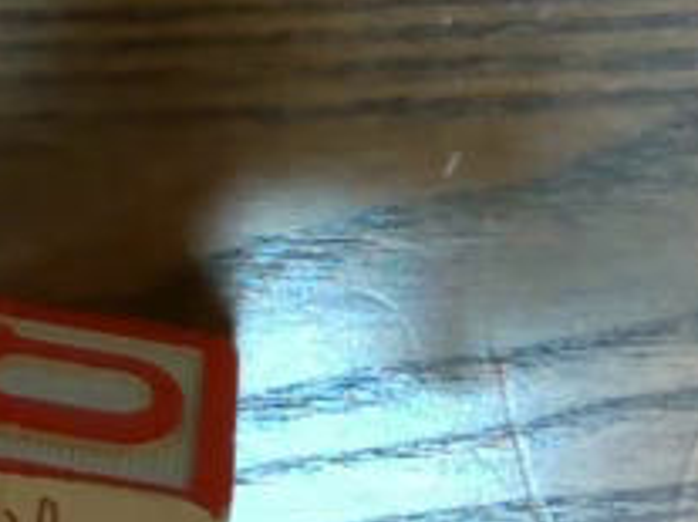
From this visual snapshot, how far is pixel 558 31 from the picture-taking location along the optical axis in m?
0.102

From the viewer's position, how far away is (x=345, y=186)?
0.352 feet

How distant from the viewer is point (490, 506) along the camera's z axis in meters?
0.125

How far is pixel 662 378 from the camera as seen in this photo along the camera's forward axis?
0.119 meters

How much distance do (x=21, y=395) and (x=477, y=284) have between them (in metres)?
0.046

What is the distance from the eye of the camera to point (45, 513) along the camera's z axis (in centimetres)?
7.9

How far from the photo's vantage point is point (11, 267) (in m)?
0.109

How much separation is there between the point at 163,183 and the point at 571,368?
4.6 centimetres

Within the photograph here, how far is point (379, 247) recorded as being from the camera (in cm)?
11.0

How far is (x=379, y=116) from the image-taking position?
0.105 metres

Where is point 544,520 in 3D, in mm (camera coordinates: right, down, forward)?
(21, 28, 126)

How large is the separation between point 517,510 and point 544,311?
2.5 centimetres

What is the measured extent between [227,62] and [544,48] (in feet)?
0.093

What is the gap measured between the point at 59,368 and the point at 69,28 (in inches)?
1.25

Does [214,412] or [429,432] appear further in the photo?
[429,432]

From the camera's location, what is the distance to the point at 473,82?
0.341 feet

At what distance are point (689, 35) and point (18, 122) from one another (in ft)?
0.201

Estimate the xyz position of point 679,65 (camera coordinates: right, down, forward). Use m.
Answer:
(0.029, -0.017, 0.105)

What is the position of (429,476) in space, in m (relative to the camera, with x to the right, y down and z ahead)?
(0.008, 0.023, 0.123)
